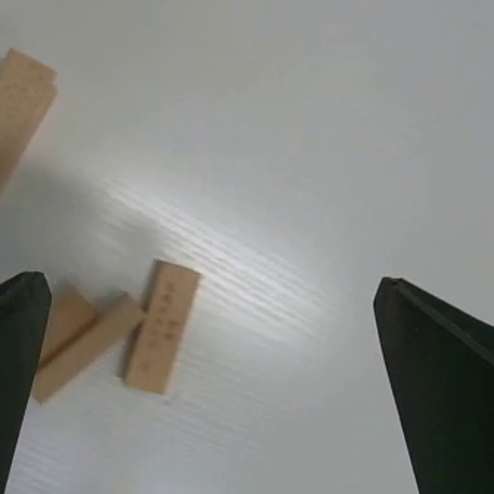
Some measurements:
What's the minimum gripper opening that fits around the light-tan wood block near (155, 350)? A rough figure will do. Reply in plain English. The light-tan wood block near (155, 350) measures 2 cm across.
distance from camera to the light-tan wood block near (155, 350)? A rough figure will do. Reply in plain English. The camera sees the light-tan wood block near (155, 350) at a depth of 34 cm.
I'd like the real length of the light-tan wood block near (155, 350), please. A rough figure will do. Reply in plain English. At its longest, the light-tan wood block near (155, 350) measures roughly 7 cm.
